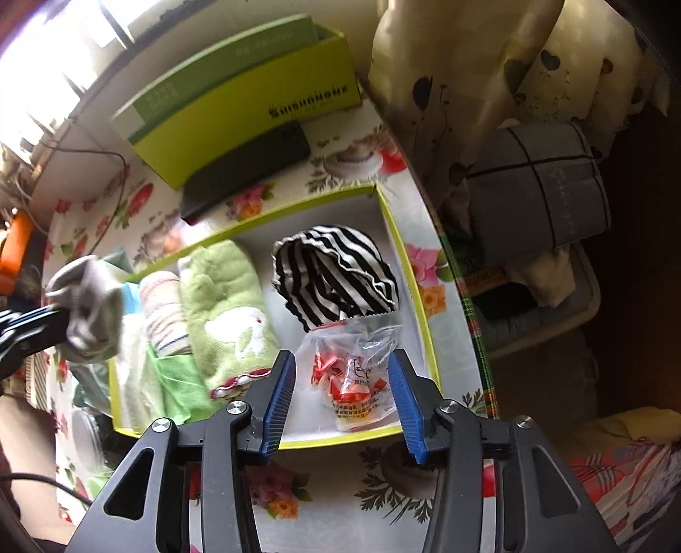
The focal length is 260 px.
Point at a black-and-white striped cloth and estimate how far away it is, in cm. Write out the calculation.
Pixel: (332, 273)
Edge pixels: (274, 287), (384, 261)
Apparent span = sqrt((384 - 274)**2 + (287 - 261)**2) = 113 px
Actual span ~ 7.1 cm
Depth = focal length * actual span / apparent span = 260 * 7.1 / 113 = 16.3 cm
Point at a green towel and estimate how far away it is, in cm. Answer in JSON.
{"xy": [233, 338], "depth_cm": 15.0}
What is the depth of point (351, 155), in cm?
22.9
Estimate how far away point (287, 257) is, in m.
0.17
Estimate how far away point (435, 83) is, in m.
0.22
